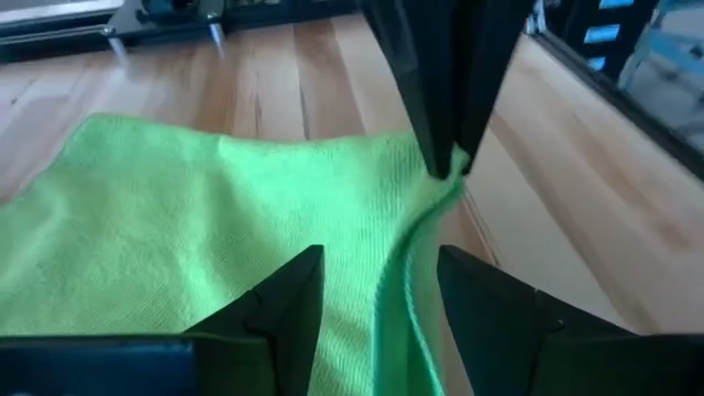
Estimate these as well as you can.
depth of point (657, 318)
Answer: 15.7 cm.
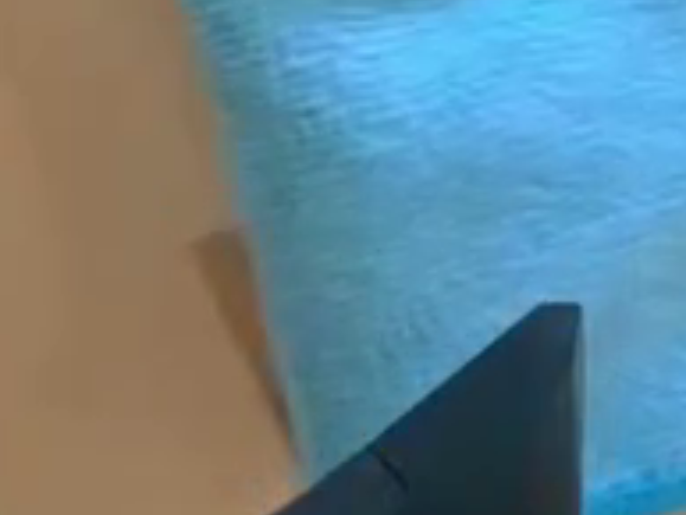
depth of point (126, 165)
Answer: 15.5 cm.
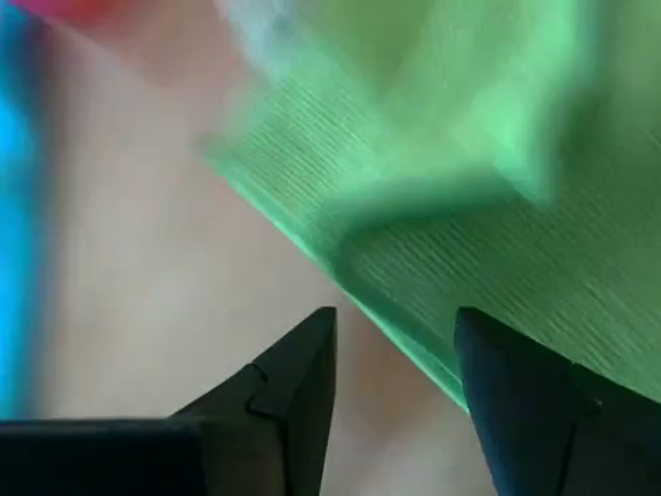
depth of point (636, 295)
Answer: 10.9 cm.
